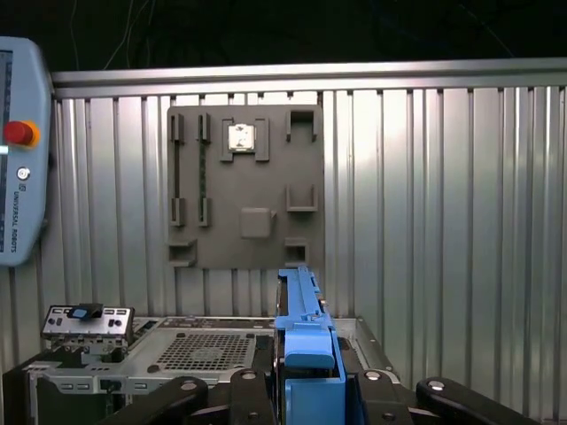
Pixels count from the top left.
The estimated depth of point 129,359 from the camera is 34.8 cm.
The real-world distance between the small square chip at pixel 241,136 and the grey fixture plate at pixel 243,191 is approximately 7.1 cm.
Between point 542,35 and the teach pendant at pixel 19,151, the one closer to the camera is the teach pendant at pixel 19,151.
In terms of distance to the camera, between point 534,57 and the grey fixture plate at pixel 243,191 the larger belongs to point 534,57.
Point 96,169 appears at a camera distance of 48.1 cm.
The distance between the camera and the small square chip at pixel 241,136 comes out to 45.2 cm.
